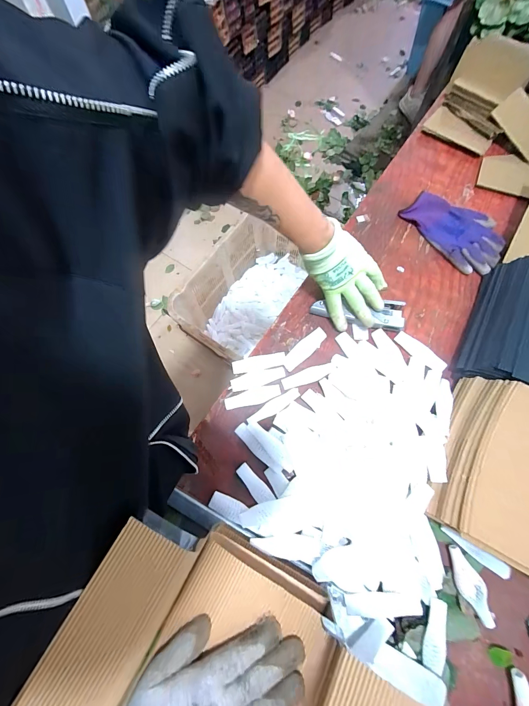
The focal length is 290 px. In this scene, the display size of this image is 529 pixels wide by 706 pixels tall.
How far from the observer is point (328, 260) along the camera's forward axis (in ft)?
1.40

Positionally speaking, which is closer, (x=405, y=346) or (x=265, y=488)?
(x=265, y=488)

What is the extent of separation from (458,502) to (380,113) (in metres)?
2.41

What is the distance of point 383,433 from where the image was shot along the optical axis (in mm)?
438

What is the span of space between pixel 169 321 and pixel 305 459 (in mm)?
1194

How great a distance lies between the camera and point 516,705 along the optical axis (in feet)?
1.11

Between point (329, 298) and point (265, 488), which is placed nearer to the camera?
point (265, 488)

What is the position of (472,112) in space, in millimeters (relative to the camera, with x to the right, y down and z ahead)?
(451, -521, 637)

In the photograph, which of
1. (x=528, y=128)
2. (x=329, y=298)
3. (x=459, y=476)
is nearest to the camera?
(x=459, y=476)

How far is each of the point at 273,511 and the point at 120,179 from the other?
0.40 metres

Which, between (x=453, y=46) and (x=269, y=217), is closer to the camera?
(x=269, y=217)

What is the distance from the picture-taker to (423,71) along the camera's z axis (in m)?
1.74

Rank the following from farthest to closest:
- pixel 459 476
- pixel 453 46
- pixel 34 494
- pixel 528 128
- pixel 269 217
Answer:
pixel 453 46
pixel 528 128
pixel 459 476
pixel 269 217
pixel 34 494

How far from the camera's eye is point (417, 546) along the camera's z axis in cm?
38.3

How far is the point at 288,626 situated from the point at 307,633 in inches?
0.73

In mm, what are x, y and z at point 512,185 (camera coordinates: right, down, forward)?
(509, -343, 605)

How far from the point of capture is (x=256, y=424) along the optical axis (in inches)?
17.72

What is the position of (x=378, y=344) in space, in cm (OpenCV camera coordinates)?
(19.3, -1.4, 49.7)

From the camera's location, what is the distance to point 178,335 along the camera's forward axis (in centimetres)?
144.7

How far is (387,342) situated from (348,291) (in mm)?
116

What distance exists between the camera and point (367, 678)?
22.5 centimetres

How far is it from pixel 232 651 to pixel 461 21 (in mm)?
1588

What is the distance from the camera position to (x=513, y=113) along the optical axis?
2.049ft
